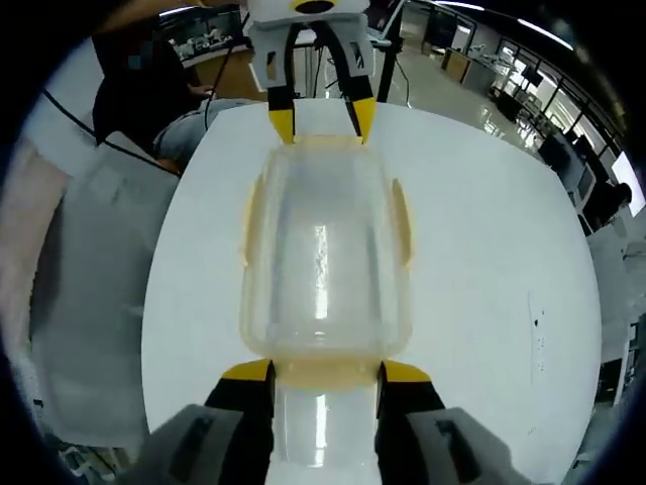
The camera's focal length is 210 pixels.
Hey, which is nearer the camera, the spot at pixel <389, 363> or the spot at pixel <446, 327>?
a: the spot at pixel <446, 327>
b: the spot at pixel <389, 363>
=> b
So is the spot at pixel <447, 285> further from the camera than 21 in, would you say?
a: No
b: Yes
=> a
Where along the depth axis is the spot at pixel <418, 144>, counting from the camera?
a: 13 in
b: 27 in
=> a
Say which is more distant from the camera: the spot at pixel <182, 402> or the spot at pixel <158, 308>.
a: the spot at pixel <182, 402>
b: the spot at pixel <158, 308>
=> b
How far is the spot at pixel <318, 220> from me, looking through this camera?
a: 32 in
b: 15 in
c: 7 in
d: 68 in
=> c
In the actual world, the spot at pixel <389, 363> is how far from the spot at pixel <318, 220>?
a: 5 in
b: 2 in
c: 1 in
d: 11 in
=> a
